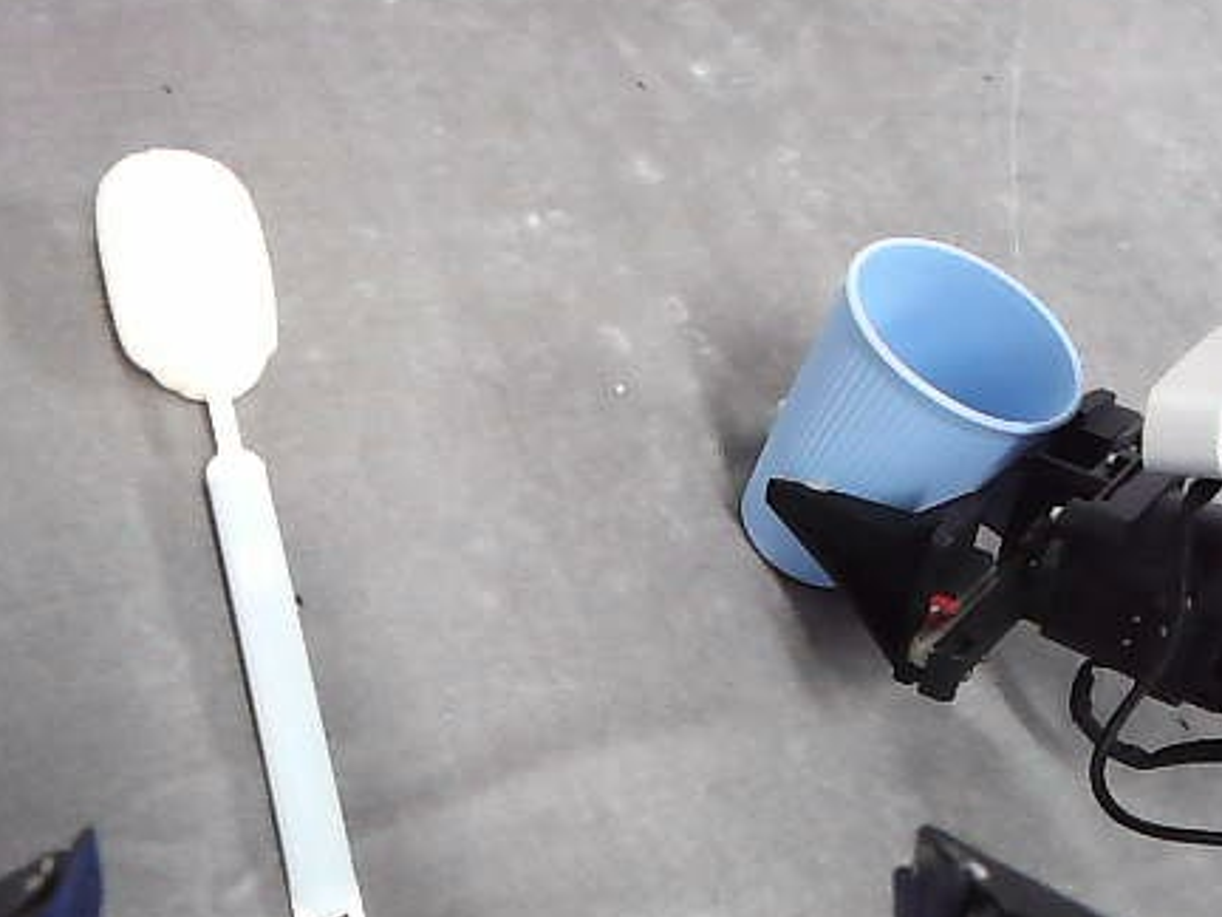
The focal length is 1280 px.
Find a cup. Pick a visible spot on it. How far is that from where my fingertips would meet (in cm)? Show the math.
Where the fingertips would meet: at (505, 875), depth ≈ 13.3 cm
Cup: at (909, 403), depth ≈ 38.4 cm
Forward = object depth - fingertip depth = 38.4 - 13.3 = 25.1 cm
Right of the fingertips ≈ 12.0 cm
Down from the fingertips ≈ -9.0 cm
Straight-line distance = √(forward² + right² + down²) = √(25.1² + 12.0² + (-9.0)²) = 29.2 cm
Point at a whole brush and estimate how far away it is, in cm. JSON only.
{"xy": [272, 646], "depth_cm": 39.0}
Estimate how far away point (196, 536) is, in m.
0.422
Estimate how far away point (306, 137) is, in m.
0.537
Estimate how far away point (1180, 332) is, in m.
0.645
